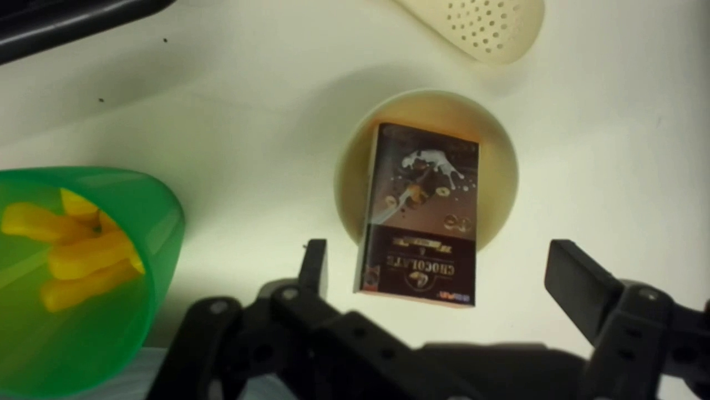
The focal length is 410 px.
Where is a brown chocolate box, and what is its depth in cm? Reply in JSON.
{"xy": [417, 246], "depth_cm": 15.5}
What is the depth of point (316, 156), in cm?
20.4
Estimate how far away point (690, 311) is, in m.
0.113
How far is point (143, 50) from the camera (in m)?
0.183
